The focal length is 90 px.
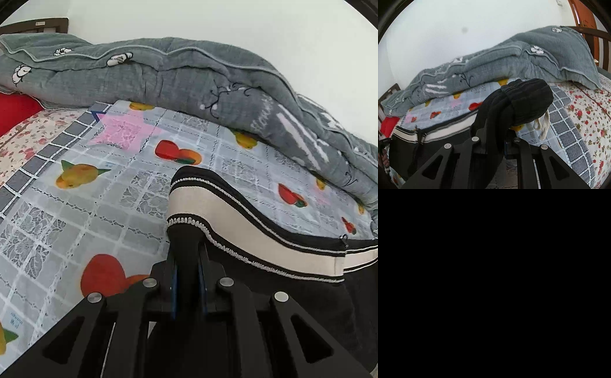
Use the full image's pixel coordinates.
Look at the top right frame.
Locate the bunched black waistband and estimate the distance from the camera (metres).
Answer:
[525,101], 0.082 metres

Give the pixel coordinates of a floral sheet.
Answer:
(589, 116)

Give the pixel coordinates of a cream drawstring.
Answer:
[543, 126]

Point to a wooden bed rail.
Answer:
(594,32)

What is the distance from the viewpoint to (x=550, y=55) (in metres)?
0.33

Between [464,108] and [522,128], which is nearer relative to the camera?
[522,128]

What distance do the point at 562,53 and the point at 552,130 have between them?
0.33 m

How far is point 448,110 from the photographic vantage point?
375 mm

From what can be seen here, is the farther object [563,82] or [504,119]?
[563,82]

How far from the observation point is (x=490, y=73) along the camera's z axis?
15.19 inches

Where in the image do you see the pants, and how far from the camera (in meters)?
(439, 131), 0.242 meters

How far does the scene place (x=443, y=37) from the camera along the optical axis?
509mm

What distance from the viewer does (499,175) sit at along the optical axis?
12.1cm

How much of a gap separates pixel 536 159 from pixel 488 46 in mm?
709

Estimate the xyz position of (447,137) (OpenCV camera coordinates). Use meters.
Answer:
(-0.141, 0.111, 0.218)

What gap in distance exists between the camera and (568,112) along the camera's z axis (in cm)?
19.7

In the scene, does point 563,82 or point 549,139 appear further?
point 563,82

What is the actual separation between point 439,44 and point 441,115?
0.60 m

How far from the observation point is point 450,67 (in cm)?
40.3

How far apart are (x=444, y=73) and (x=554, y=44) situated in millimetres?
572

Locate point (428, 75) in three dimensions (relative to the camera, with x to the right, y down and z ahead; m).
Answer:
(-0.413, -0.144, 0.425)

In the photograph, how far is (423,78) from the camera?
17.17 inches
